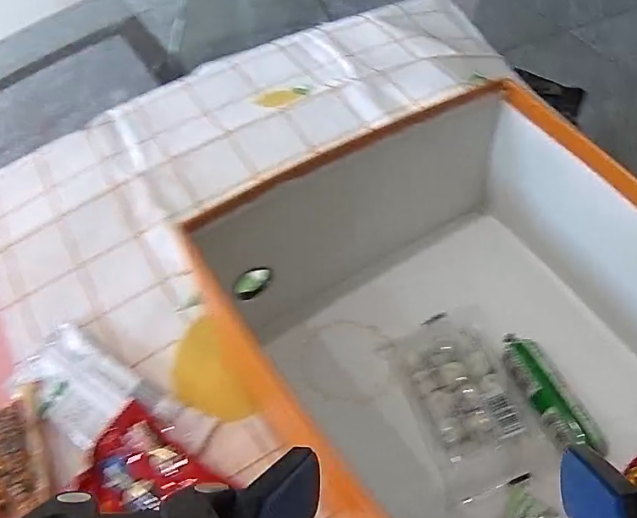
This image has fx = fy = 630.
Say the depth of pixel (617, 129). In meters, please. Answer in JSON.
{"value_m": 1.101}
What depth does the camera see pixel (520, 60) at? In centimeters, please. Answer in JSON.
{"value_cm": 124.8}
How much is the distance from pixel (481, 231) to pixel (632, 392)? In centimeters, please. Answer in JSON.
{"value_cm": 15.0}
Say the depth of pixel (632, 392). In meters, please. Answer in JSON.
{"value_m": 0.344}
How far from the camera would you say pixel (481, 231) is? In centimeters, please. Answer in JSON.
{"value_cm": 42.4}
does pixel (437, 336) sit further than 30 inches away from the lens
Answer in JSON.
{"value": false}
